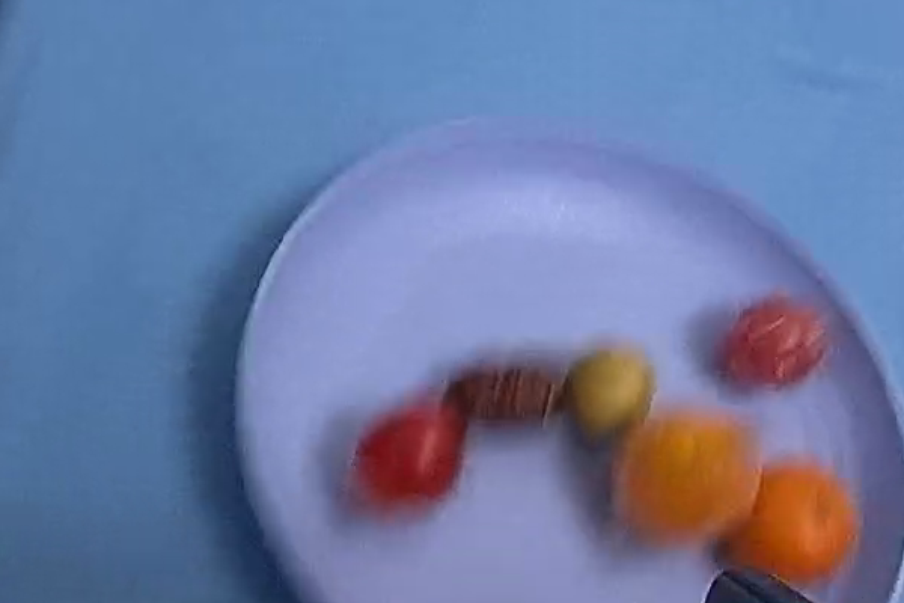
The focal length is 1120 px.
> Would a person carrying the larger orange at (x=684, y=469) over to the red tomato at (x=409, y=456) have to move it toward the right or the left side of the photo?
left
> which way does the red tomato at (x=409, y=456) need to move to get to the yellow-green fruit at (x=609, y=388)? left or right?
right
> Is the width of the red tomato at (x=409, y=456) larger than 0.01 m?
yes
